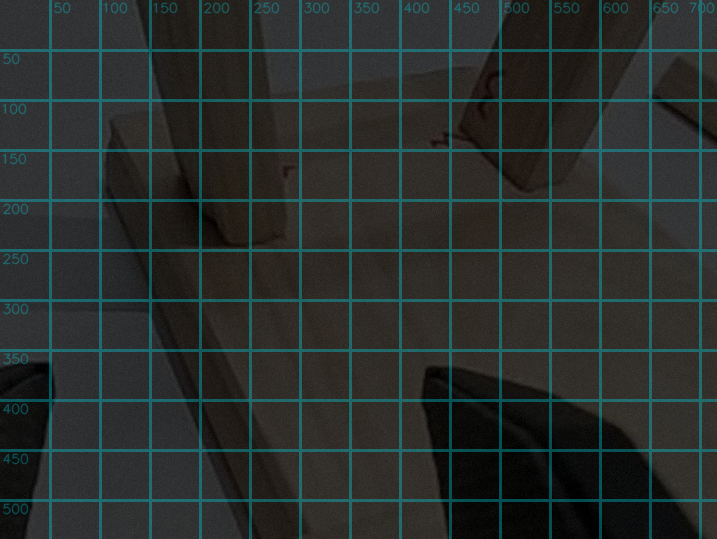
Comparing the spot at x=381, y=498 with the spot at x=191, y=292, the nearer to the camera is the spot at x=381, y=498.
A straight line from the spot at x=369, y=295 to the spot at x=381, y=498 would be 6.2 cm long.
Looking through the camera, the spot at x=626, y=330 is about 20.8 cm away.
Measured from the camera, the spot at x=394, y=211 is 22.8 cm away.
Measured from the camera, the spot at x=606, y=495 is 6.5 cm away.
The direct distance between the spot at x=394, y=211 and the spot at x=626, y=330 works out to 7.1 cm.
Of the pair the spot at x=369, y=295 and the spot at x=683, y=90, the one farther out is the spot at x=683, y=90.
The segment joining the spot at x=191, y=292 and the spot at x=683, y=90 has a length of 24.2 cm.
